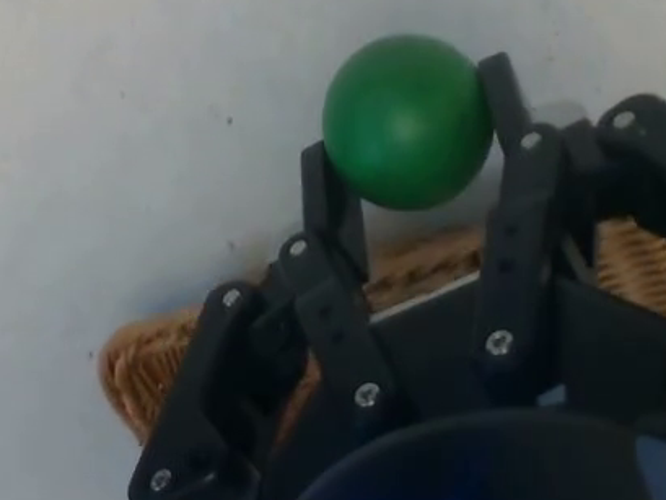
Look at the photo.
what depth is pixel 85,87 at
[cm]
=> The depth is 40.3 cm.
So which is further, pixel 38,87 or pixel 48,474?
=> Probably pixel 48,474.
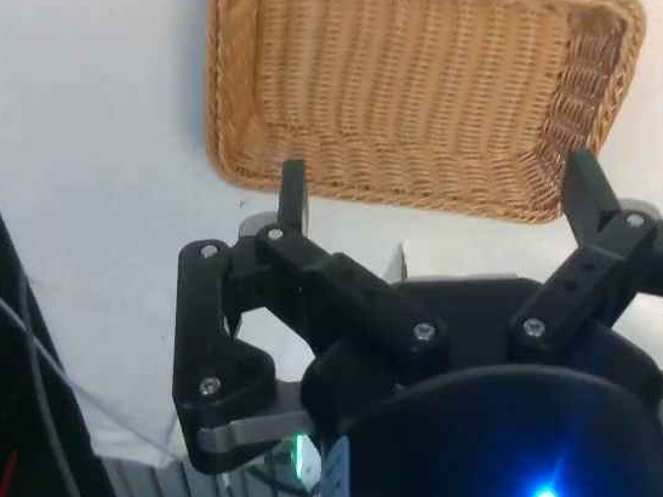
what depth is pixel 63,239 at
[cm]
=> The depth is 71.6 cm.
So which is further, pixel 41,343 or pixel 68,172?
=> Probably pixel 41,343.
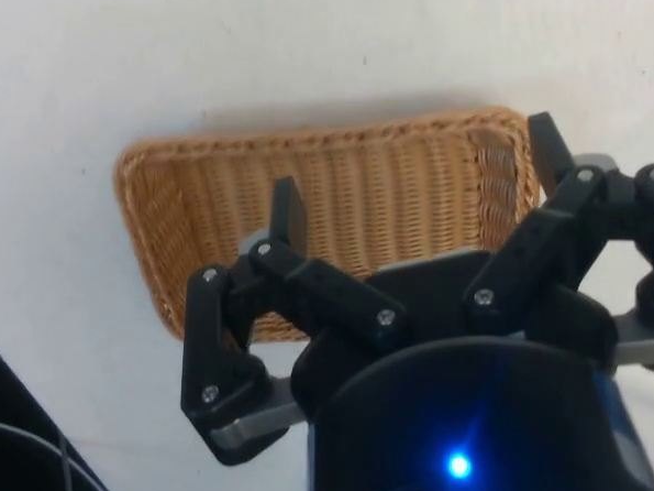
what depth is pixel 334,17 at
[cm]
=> The depth is 45.7 cm.
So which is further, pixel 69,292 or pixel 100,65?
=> Probably pixel 69,292.
